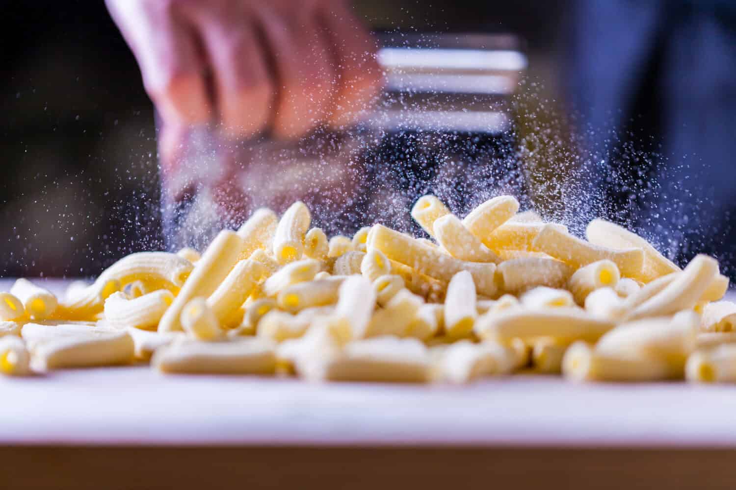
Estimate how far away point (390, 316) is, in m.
0.61
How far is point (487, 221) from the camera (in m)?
0.68
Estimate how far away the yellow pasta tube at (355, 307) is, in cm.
59.4
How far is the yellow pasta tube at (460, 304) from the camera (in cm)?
61.0
